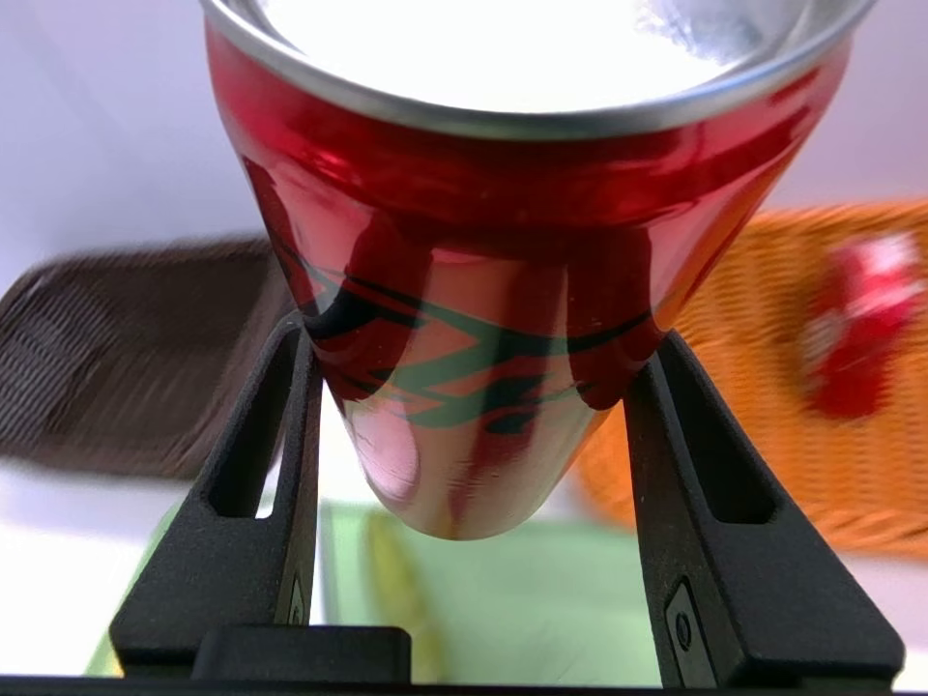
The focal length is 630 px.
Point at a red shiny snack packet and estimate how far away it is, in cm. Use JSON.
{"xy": [872, 288], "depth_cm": 30.3}
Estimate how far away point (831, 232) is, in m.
0.343
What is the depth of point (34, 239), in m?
0.540
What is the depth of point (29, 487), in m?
0.561
